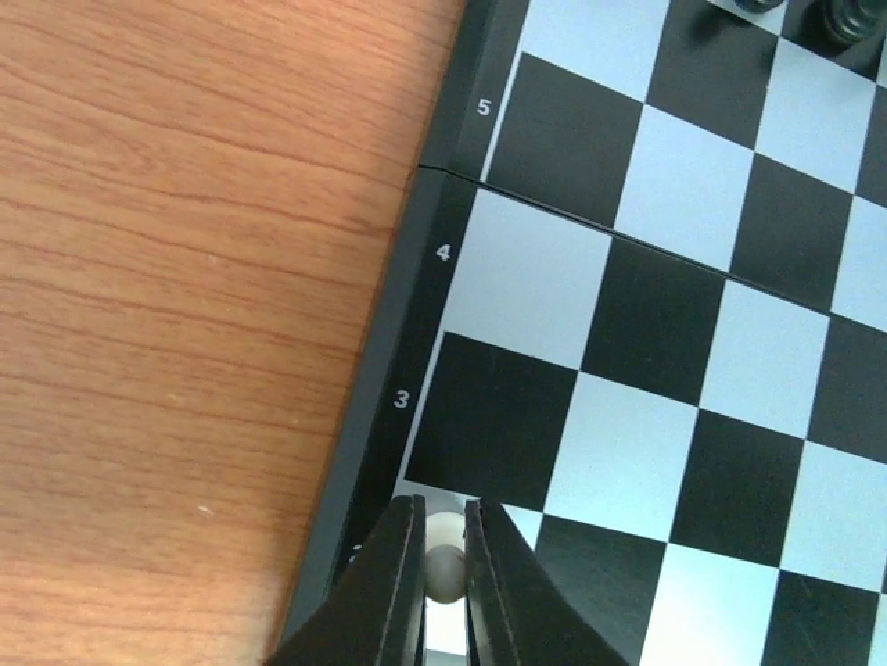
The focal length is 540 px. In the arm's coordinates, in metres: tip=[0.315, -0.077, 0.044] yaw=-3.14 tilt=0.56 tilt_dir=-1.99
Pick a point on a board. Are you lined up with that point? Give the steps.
Board: pixel (627, 343)
Spot straight below the gripper: (445, 531)
Error right in the image ≈ 0.046 m
Error up in the image ≈ 0.035 m
Image right, in the arm's axes = (cos(yaw), sin(yaw)) = (cos(-3.14), sin(-3.14)) = (-1.000, -0.002)
Image up, in the arm's axes = (-sin(yaw), cos(yaw)) = (0.002, -1.000)
Move = error right × image right + error up × image up = 0.046 × (-1.000, -0.002) + 0.035 × (0.002, -1.000) = (-0.046, -0.035) m
Target = tip + move = (0.315, -0.077) + (-0.046, -0.035) = (0.269, -0.112) m
Distance to move = √((-0.046)² + (-0.035)²) = 0.058 m
Lined up (within 0.02 m)? 0.058 ≥ 0.02, so no
